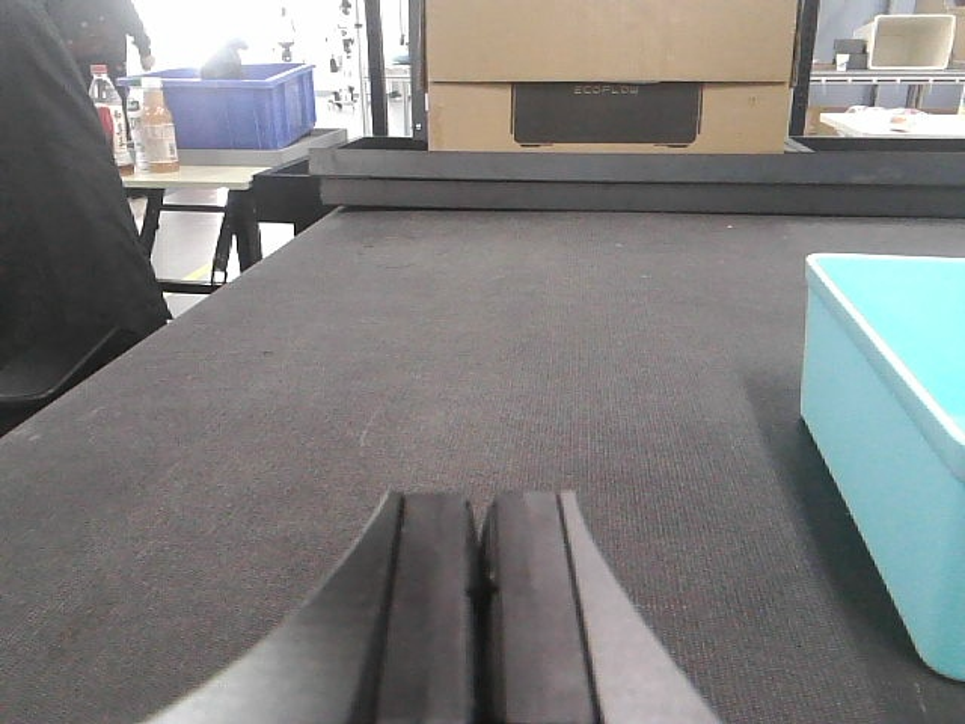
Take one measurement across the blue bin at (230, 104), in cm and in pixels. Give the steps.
Actual span ≈ 13.3 cm
Edge pixels: (229, 81), (233, 148)
Apparent span = √((233 - 229)² + (148 - 81)²) = 67 px
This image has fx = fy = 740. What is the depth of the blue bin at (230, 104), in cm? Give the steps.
Distance from the camera = focal length × actual span / apparent span = 740 × 13.3 / 67 = 146.9 cm
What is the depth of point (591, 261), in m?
0.79
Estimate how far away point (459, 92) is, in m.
0.99
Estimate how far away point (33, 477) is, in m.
0.41
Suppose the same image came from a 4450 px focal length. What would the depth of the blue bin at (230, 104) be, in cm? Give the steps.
Distance from the camera = focal length × actual span / apparent span = 4450 × 13.3 / 67 = 883.4 cm
